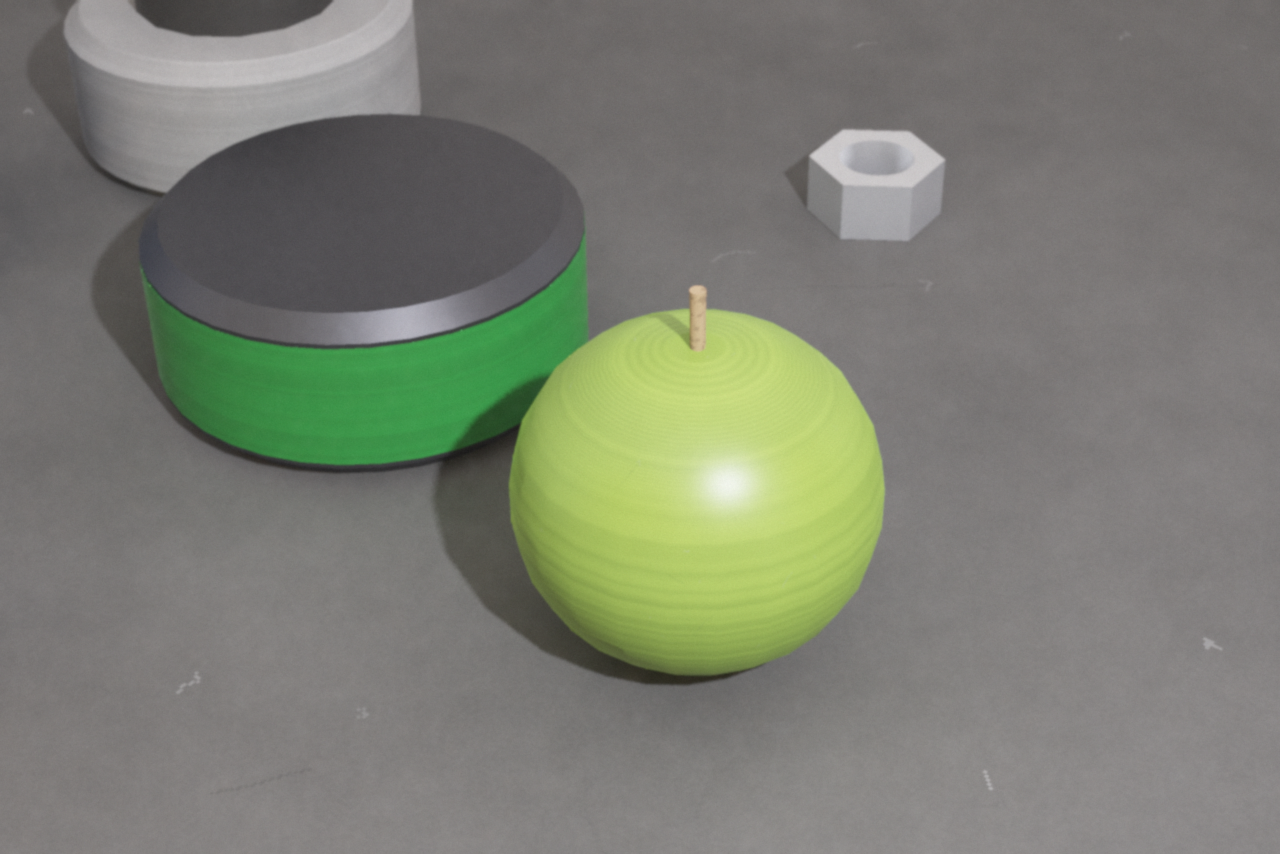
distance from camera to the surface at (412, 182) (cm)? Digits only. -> 39.8
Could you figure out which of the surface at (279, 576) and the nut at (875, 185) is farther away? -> nut at (875, 185)
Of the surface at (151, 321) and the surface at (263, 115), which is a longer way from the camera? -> surface at (263, 115)
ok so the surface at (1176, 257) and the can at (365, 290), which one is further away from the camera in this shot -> surface at (1176, 257)
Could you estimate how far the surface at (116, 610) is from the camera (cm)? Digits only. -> 34.9
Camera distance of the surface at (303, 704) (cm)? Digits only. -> 33.0
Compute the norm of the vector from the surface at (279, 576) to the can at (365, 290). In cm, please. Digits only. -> 5.3
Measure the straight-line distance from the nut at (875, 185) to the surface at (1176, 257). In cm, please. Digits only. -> 6.7
